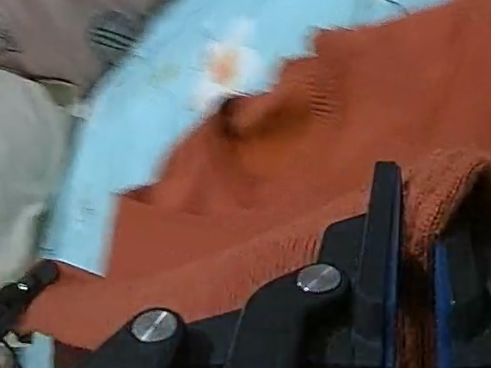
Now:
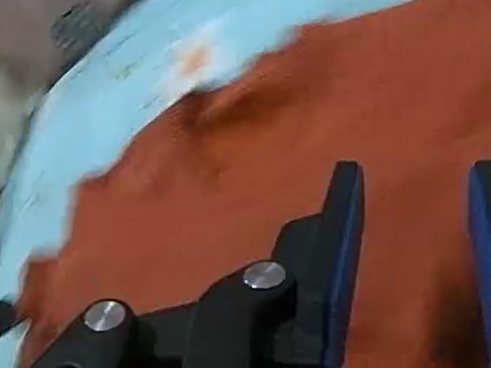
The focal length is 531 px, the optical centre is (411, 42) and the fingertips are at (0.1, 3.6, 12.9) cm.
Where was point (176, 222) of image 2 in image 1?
[214, 238]
